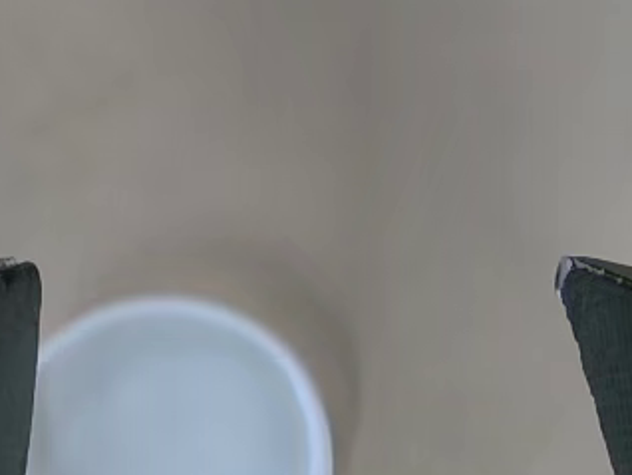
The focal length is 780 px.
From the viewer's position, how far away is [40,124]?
0.474ft

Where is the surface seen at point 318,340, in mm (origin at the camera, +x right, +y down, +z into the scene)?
(0, 20, 155)

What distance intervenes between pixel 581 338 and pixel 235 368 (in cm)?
7.2

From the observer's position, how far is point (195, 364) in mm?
151

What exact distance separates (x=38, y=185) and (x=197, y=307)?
39 millimetres

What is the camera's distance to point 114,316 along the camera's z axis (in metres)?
0.15

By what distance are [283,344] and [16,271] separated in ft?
0.24

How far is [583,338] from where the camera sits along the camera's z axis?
10.1 cm

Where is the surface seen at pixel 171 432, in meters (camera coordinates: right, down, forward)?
(-0.028, 0.038, 0.151)

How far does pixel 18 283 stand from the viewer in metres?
0.09

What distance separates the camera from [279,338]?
154 millimetres

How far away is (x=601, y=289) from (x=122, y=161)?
0.295 ft

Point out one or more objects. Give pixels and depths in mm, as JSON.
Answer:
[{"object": "white lid", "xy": [167, 468], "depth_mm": 151}]

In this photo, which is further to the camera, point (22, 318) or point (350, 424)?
point (350, 424)

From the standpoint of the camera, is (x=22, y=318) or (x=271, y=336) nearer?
(x=22, y=318)

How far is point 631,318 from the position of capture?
90 mm

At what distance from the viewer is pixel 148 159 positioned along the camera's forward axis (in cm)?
14.8
